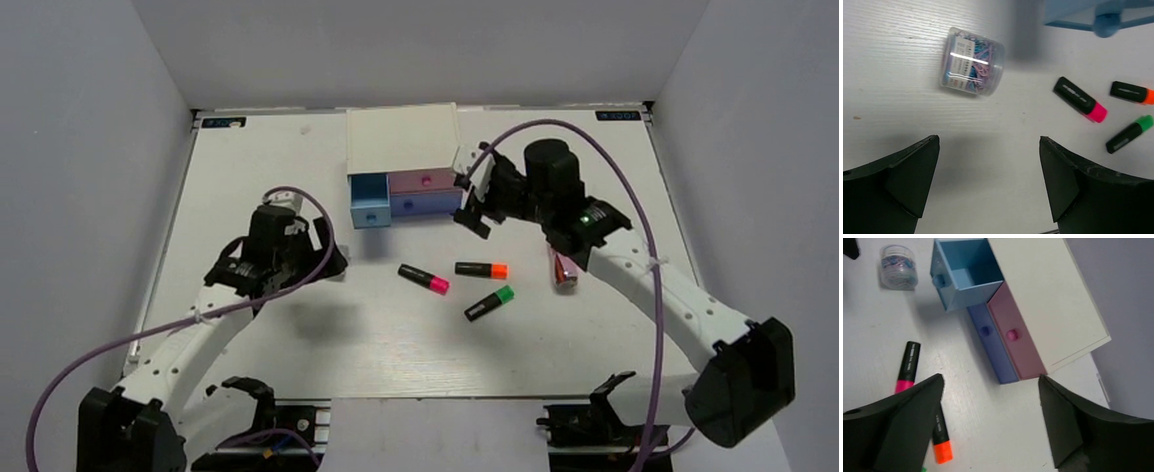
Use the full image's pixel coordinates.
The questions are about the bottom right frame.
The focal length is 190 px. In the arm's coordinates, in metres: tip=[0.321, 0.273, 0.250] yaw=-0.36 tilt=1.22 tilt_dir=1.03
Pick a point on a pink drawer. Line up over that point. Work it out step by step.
Pink drawer: pixel (1013, 335)
Going straight down, the gripper lands at: (940, 399)
Offset right in the image ~ 0.081 m
Offset up in the image ~ 0.092 m
Image right, in the arm's axes = (cos(yaw), sin(yaw)) = (cos(-0.36), sin(-0.36)) = (0.936, -0.352)
Image up, in the arm's axes = (-sin(yaw), cos(yaw)) = (0.352, 0.936)
Move = offset right * image right + offset up * image up = 0.081 * (0.936, -0.352) + 0.092 * (0.352, 0.936) = (0.108, 0.058) m
Goal = tip + move = (0.321, 0.273) + (0.108, 0.058) = (0.429, 0.331) m
Length of the move = sqrt(0.108**2 + 0.058**2) = 0.123 m
Lined up to begin with (within 0.02 m)? 0.123 >= 0.02, so no
